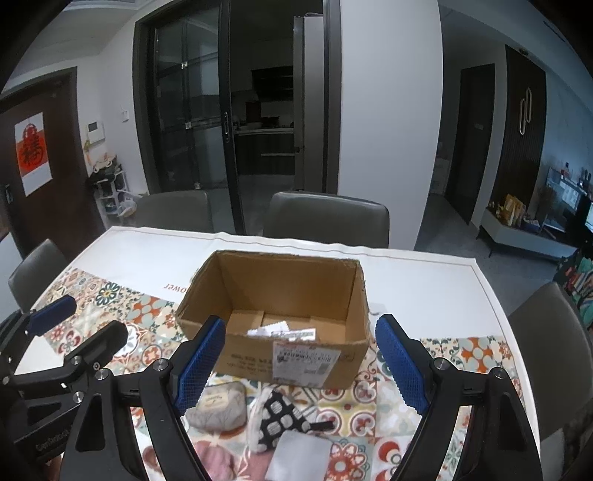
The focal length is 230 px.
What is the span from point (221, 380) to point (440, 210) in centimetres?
314.7

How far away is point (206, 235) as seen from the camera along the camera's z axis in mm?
688

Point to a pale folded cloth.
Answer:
[300, 455]

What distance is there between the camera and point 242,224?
181.2 centimetres

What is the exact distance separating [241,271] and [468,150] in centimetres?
324.7

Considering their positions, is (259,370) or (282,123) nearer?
(259,370)

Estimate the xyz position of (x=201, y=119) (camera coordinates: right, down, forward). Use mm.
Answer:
(-704, -977, 1321)

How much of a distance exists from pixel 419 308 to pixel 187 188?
186.1cm

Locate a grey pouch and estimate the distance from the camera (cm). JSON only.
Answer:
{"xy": [222, 405], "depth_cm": 26.6}

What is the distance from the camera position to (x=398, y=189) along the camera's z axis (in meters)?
1.28

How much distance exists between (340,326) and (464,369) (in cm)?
26.6

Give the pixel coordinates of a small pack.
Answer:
(297, 334)

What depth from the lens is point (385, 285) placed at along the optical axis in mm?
501

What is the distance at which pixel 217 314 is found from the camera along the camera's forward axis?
366 millimetres

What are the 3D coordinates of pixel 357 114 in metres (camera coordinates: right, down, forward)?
(0.320, -0.781, 1.070)

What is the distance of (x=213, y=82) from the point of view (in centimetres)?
114.1

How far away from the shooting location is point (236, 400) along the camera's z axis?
10.77 inches

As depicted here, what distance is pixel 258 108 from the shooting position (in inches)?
119.68

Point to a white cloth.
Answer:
(272, 328)

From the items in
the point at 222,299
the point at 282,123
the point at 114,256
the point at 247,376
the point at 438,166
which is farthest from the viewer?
the point at 282,123

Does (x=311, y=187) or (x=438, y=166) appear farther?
(x=438, y=166)
